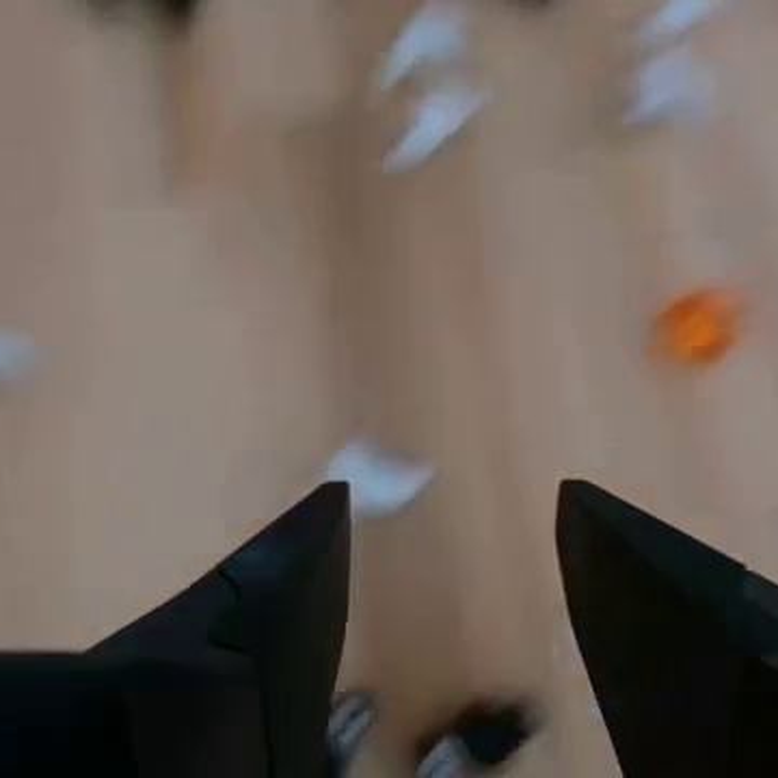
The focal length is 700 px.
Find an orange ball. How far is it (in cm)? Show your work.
Location: (699, 320)
Endpoints: (655, 327), (738, 327)
Span in pixels = 738 - 655 = 83 px
Actual span: about 2.6 cm
Distance = focal length * actual span / span in pixels = 700 * 2.6 / 83 = 21.9 cm
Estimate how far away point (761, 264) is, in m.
0.231
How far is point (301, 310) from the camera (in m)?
0.218
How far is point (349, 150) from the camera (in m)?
0.235
